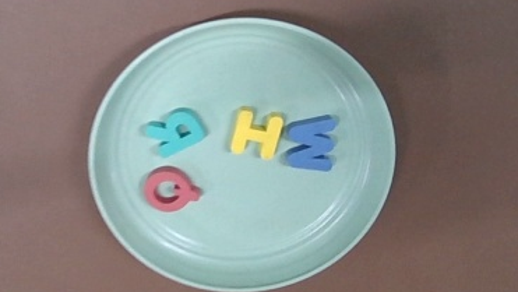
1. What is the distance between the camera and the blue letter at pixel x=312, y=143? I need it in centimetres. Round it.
37 cm.
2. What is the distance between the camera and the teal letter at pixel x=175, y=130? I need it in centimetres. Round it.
36 cm.
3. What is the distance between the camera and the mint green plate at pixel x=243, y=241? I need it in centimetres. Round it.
40 cm.
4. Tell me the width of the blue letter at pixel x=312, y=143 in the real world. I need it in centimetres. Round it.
3 cm.
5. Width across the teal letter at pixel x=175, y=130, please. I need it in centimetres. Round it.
3 cm.
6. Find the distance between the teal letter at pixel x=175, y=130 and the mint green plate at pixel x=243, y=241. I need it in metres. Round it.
0.10 m.
